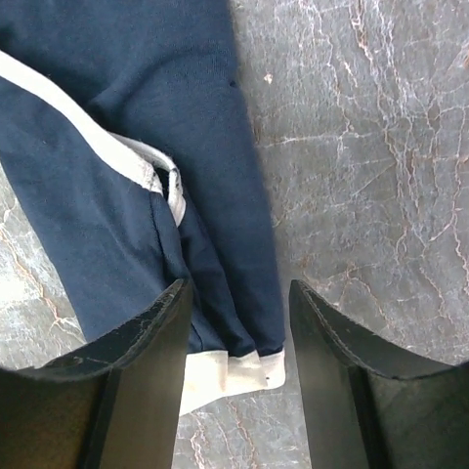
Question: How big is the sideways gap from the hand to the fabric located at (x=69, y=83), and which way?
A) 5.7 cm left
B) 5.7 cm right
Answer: A) 5.7 cm left

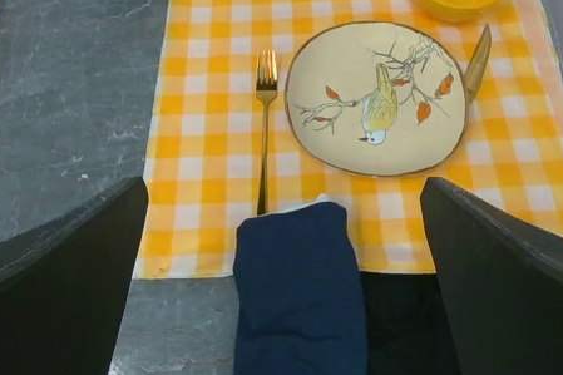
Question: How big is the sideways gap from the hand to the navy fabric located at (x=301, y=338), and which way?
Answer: 1.2 cm right

